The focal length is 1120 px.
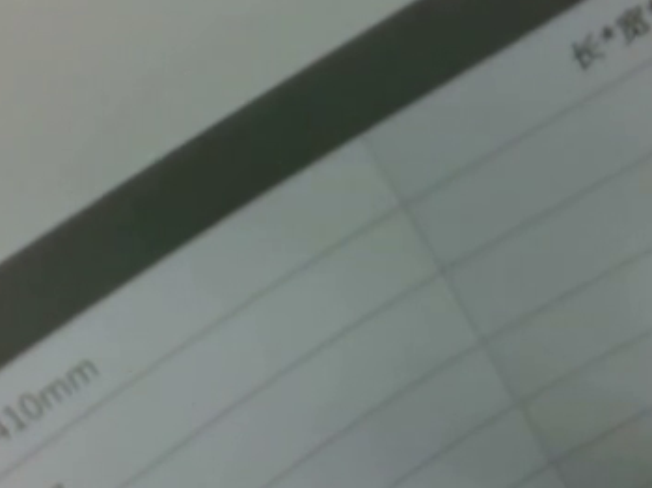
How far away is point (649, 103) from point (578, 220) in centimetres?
1.4

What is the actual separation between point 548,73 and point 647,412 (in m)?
0.037

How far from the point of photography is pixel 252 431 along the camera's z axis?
112mm

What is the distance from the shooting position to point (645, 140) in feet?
0.381

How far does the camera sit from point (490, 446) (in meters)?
0.117

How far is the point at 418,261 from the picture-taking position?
0.114 metres

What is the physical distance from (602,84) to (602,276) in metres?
0.020

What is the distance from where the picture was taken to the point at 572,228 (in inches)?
4.56

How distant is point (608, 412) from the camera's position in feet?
0.389

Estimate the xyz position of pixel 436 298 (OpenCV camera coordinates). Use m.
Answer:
(0.011, 0.006, 0.114)

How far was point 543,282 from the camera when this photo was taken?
0.381ft

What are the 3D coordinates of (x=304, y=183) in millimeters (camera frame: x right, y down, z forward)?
(-2, -6, 111)

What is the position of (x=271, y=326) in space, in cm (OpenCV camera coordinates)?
(-0.5, 0.8, 11.2)

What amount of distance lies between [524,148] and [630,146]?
0.037ft

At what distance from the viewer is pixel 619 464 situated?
0.391ft

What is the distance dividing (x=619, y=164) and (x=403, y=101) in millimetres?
24

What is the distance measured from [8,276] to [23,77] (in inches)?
0.73

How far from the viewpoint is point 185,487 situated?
111mm
